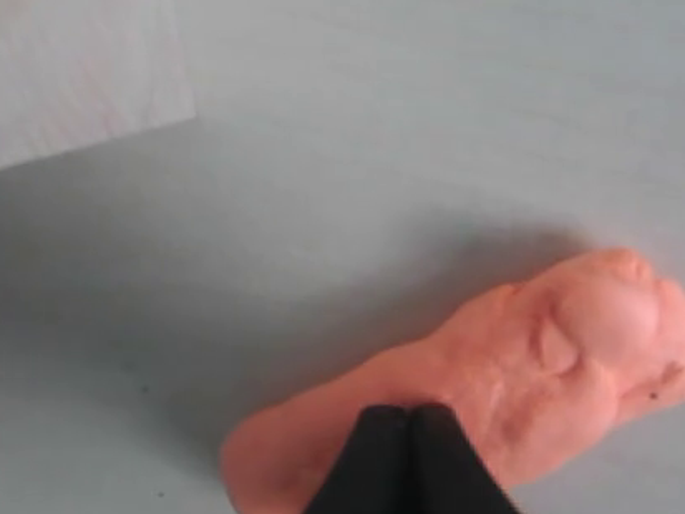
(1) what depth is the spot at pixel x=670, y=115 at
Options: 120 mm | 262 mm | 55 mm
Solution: 120 mm
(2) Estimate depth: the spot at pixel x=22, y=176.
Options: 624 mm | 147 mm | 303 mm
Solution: 147 mm
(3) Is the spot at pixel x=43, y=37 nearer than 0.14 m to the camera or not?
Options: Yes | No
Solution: Yes
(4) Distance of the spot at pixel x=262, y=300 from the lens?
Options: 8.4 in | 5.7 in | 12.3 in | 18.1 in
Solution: 5.7 in
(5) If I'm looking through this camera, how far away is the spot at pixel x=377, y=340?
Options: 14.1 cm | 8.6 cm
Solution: 14.1 cm
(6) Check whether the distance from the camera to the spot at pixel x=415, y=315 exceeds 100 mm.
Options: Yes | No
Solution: Yes
